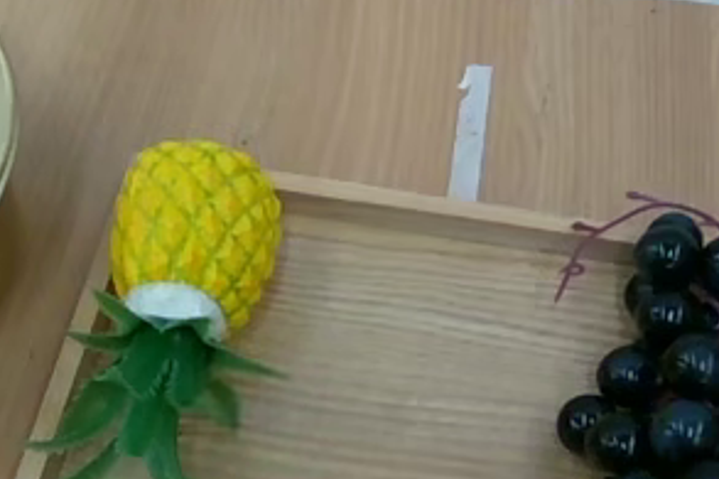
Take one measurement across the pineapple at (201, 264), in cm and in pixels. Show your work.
True size: about 10.7 cm
Edge pixels: (137, 455), (240, 153)
Size in pixels = sqrt((240 - 137)^2 + (455 - 153)^2) = 319 px
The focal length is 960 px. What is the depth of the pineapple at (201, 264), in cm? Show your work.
Depth = focal length * true size / size in pixels = 960 * 10.7 / 319 = 32.2 cm
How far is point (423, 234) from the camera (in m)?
0.372
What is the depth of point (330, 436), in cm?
33.5
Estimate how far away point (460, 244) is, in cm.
37.1
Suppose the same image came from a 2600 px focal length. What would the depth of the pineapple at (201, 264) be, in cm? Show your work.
Depth = focal length * true size / size in pixels = 2600 * 10.7 / 319 = 87.2 cm
